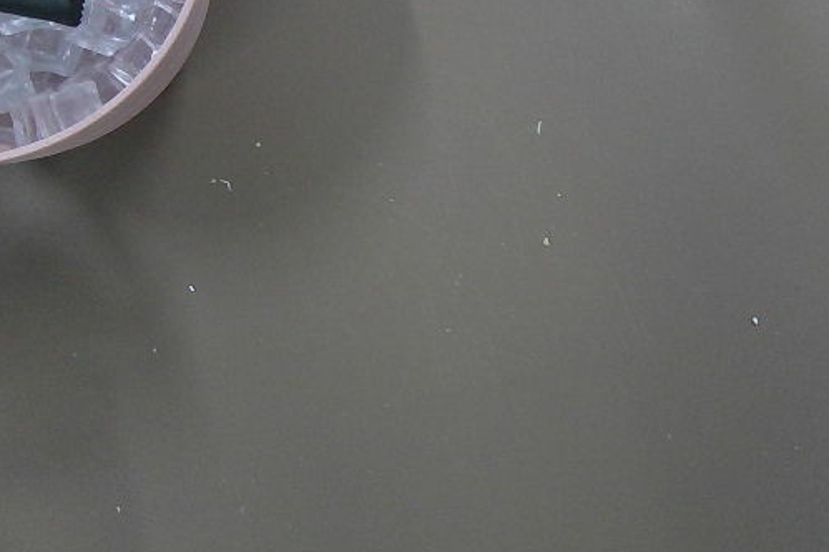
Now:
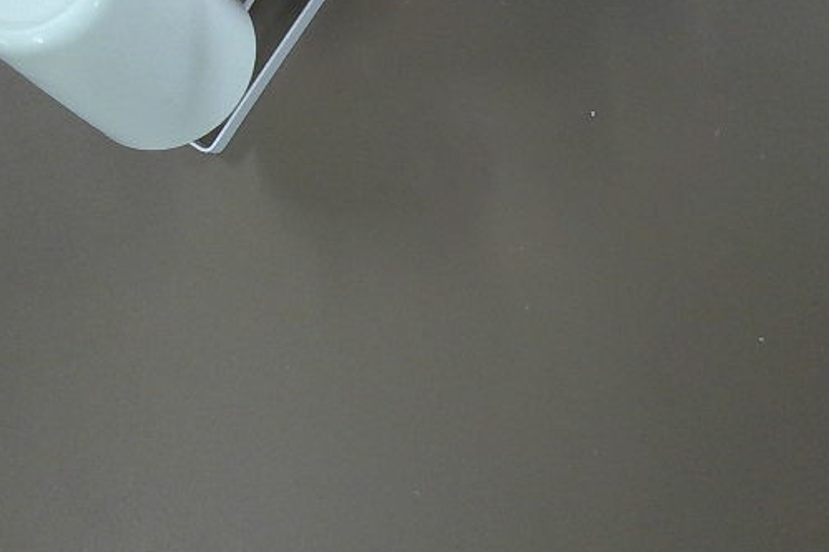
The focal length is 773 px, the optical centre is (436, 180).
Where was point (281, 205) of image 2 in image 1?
out of view
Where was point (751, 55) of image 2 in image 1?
[266, 427]
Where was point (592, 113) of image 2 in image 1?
[117, 509]
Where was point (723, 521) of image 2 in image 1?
out of view
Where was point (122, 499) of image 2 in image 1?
out of view
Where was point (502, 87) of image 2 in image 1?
[25, 494]
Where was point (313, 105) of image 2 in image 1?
out of view
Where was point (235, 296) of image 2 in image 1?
out of view
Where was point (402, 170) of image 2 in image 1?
out of view
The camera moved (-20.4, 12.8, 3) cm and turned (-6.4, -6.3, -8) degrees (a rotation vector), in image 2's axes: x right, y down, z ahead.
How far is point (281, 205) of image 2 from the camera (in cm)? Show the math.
Same point in image 1: out of view, so can't triangulate
Depth ~ 38.2 cm
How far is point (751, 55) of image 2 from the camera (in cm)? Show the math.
Same point in image 1: (266, 427)
Lens distortion: small
With the camera's turn undone = (266, 427) rotated by (6.4, 6.3, 8) degrees = (331, 312)
Parallax in x = 331 - 751 = -420 px
Pixels from centre = 331 - 436 = -105 px
Depth = (focal length * move right - pixels from centre * move ahead) / parallax = (773 * (-20.4) - (-105) * 3) / (-420) = (-15769.2 - (-315)) / (-420) = -15454.2 / (-420) = 36.8 cm
